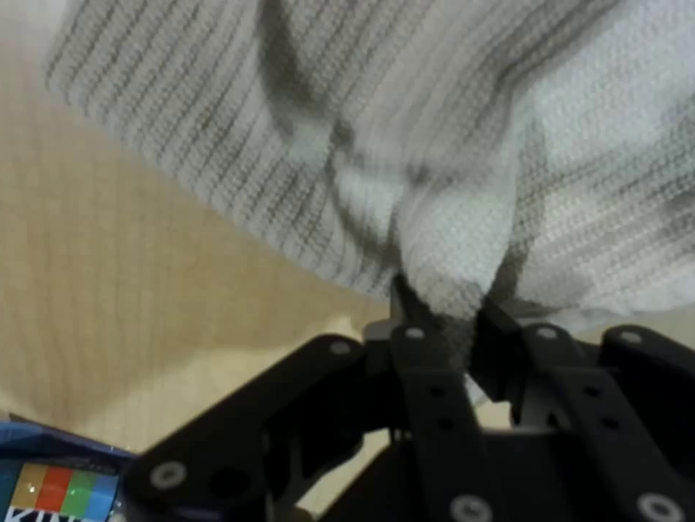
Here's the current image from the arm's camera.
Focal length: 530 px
**How far off is the pale ribbed cloth at (382,93) from whoever took this picture?
a: 75 millimeters b: 154 millimeters c: 37 millimeters d: 314 millimeters**
b

**please estimate depth for the spot at (635,315)
a: 357 millimeters b: 170 millimeters**
b

**How far is the spot at (344,100) from where the picture was taken?
a: 77 millimeters b: 38 millimeters c: 157 millimeters d: 320 millimeters**
c

**What's the extra depth of the spot at (68,292) beyond the spot at (569,208)?
a: 193 millimeters b: 49 millimeters c: 122 millimeters d: 77 millimeters**
b

**Find the distance between the spot at (183,384) and the camera.
a: 988 millimeters b: 211 millimeters c: 457 millimeters d: 2138 millimeters**
b

**how far away is the spot at (569,208) from the pale ribbed cloth at (382,93)
a: 8 millimeters b: 64 millimeters c: 16 millimeters d: 32 millimeters**
b

**Estimate the distance that separates the spot at (344,100) and the spot at (635,315).
a: 61 millimeters b: 114 millimeters**
b

**How far off is the spot at (587,283) from the spot at (183,384)?
a: 296 millimeters b: 153 millimeters**
b

